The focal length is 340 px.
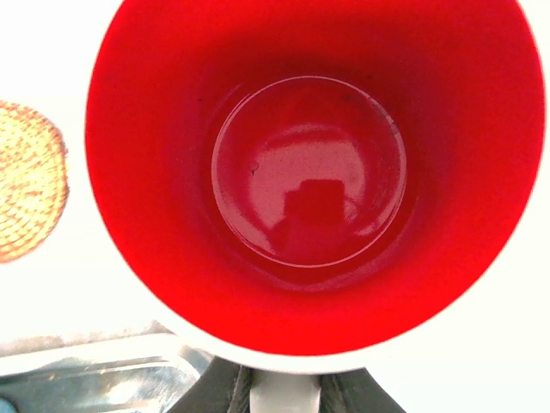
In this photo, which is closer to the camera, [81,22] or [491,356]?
[491,356]

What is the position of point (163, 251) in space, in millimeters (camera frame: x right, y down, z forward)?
(-24, 9, 71)

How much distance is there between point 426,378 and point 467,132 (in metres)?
0.166

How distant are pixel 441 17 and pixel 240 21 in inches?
1.92

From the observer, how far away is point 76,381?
211mm

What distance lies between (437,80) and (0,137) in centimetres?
25.7

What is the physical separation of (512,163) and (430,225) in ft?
0.094

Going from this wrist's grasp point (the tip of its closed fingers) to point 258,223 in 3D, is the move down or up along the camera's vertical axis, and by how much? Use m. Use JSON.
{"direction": "up", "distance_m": 0.029}

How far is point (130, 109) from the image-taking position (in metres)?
0.072

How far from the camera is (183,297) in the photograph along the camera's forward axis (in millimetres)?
62

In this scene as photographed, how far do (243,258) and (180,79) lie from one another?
58 mm

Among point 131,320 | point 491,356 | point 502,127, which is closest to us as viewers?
point 502,127

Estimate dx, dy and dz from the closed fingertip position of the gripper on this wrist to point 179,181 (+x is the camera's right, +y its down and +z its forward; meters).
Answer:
(-0.031, -0.042, 0.002)

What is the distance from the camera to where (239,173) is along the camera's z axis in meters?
0.125

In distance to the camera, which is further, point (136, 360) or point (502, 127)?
point (136, 360)

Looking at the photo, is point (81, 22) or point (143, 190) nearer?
point (143, 190)

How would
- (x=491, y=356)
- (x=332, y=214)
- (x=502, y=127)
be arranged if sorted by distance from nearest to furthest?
(x=502, y=127) < (x=332, y=214) < (x=491, y=356)

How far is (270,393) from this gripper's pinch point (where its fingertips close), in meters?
0.023

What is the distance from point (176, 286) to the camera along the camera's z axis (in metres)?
0.064

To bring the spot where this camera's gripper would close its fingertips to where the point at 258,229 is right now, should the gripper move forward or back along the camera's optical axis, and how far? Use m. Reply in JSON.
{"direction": "forward", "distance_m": 0.029}

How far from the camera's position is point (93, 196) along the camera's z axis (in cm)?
5.9

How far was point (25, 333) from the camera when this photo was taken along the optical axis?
0.710 ft

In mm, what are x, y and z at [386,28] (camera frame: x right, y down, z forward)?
(28, -47, 87)

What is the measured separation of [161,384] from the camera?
205mm

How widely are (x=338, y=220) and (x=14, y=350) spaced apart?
23.2 cm

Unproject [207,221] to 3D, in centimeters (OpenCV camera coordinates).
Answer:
(-2.3, 0.5, 10.8)

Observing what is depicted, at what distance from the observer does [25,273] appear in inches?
8.61
